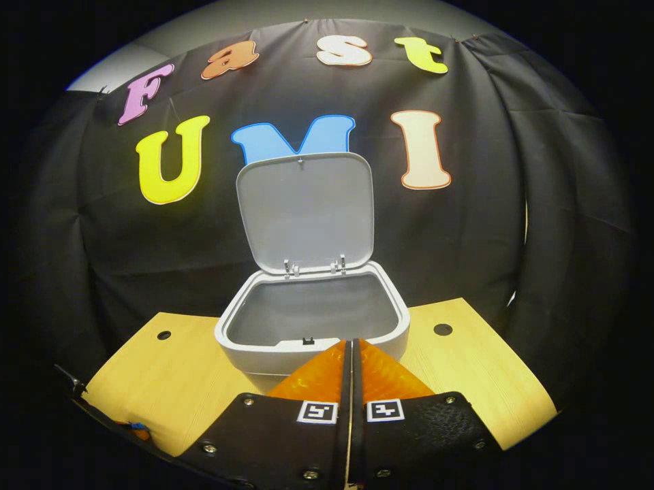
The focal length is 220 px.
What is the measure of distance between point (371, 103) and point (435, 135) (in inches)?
8.87

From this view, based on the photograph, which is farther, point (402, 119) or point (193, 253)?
point (193, 253)

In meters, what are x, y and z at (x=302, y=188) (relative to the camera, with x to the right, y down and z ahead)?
(-0.036, -0.089, 0.293)

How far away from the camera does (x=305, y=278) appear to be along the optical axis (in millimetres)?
332

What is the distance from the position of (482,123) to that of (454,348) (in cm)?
80.2

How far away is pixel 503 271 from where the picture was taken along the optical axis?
24.56 inches

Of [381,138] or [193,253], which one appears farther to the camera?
[193,253]

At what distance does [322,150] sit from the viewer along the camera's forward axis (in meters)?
0.553

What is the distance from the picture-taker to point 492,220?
22.97 inches

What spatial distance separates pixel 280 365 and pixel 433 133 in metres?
0.731

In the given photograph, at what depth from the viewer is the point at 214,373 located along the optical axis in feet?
1.264

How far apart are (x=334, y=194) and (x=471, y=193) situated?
1.766ft

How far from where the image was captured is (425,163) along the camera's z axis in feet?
1.847

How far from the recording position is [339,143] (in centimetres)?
54.7

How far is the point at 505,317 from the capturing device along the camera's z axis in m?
0.607

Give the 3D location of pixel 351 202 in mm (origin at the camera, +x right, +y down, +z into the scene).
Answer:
(33, -69, 303)

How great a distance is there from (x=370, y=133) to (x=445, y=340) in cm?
66.8

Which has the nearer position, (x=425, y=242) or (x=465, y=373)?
(x=465, y=373)

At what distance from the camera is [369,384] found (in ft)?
0.275

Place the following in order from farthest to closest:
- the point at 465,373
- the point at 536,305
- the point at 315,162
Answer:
1. the point at 536,305
2. the point at 465,373
3. the point at 315,162

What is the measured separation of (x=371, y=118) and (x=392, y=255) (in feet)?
1.561

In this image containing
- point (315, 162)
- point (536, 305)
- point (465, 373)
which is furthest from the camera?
point (536, 305)

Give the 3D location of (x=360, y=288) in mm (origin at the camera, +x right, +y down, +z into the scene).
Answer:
(52, 79, 342)
